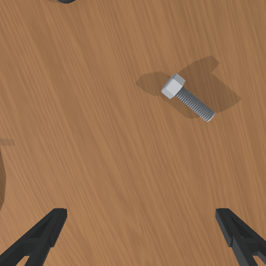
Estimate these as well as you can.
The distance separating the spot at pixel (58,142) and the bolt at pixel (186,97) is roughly 4.4 in.
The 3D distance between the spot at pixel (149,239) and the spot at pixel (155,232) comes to 0.3 in.
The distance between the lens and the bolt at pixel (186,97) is 8.6 in.
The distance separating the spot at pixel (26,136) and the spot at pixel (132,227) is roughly 4.8 in.
